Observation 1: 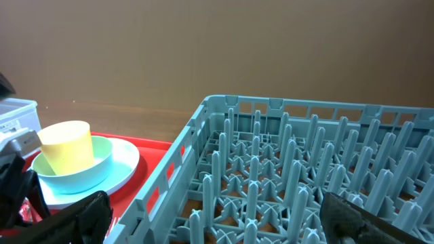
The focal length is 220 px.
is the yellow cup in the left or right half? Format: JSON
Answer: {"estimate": "left"}
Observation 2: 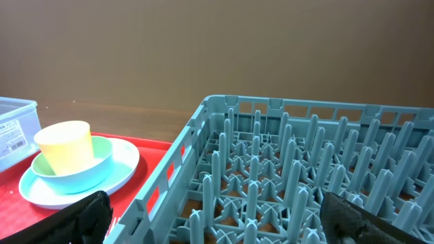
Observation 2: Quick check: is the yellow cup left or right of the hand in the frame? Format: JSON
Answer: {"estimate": "left"}
